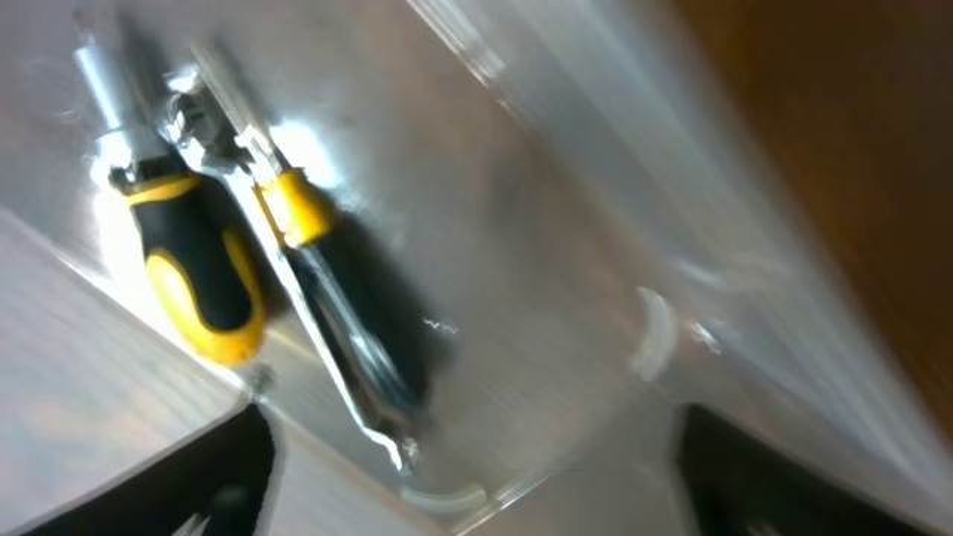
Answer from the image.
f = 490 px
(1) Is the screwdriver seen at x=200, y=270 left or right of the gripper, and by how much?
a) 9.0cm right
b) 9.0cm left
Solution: b
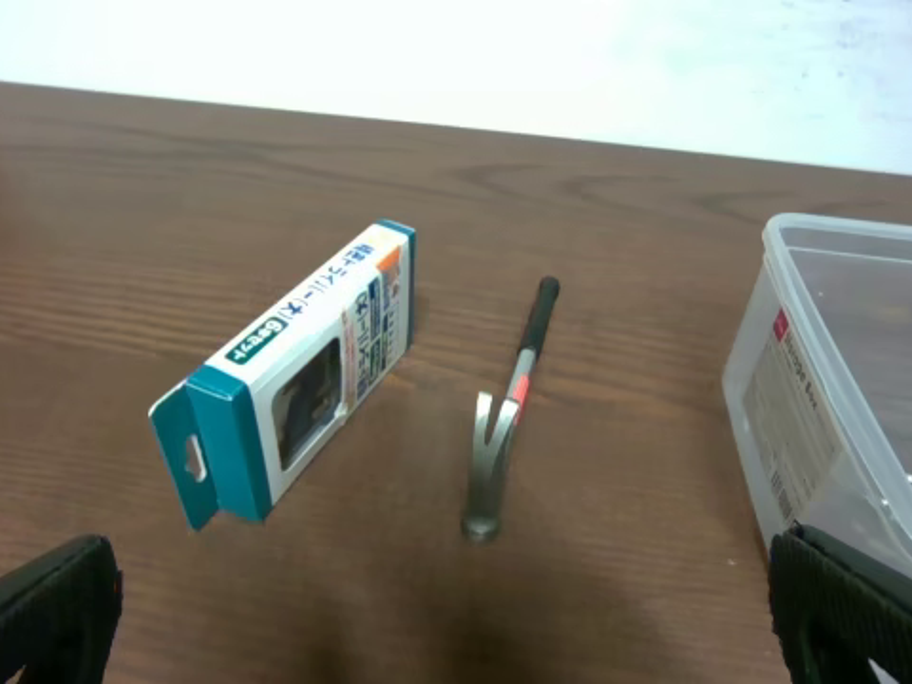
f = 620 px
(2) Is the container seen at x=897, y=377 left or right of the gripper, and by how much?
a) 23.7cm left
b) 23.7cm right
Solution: b
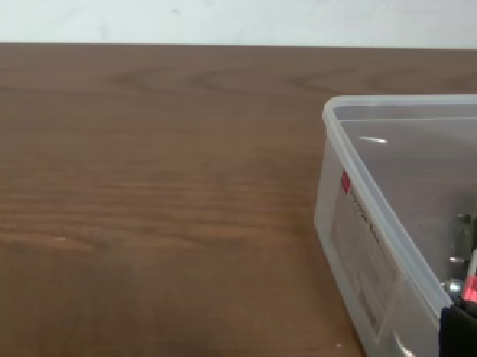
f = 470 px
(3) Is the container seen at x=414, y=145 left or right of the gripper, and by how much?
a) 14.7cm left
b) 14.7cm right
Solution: b
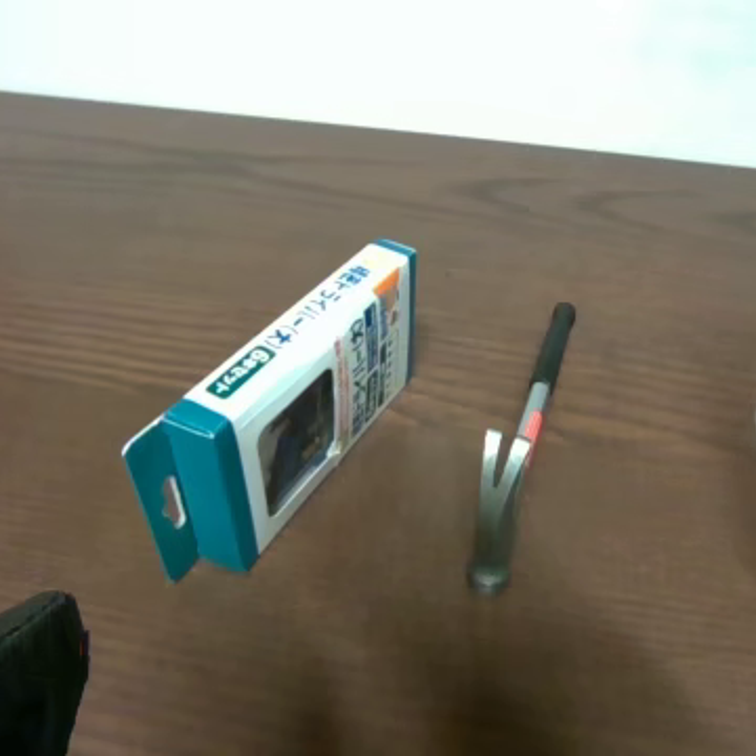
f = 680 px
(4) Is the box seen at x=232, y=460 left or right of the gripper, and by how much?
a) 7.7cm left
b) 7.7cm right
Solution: a
